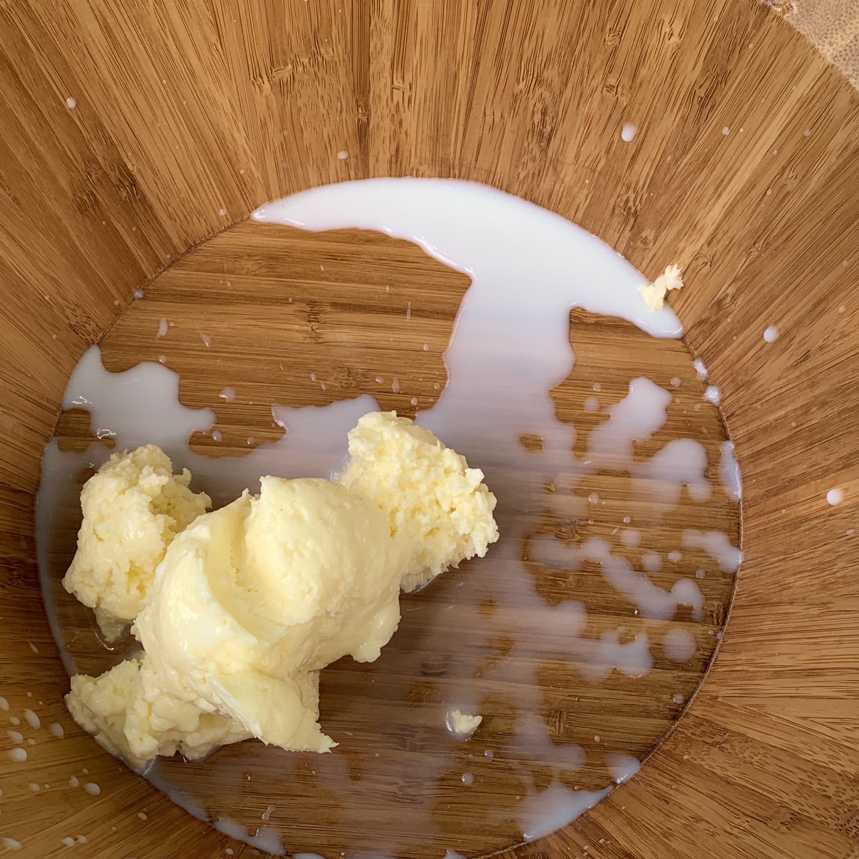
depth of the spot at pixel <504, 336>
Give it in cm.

Depth: 49.3 centimeters.

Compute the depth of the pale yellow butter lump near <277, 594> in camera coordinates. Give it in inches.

The pale yellow butter lump near <277, 594> sits about 16.4 inches away.

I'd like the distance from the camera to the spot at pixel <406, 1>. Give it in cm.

Approximately 46.7 centimeters.

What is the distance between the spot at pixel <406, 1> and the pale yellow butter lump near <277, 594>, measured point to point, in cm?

roughly 18.2 centimeters

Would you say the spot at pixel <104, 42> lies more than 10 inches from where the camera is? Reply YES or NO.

YES

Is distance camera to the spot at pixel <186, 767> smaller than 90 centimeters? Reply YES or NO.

YES

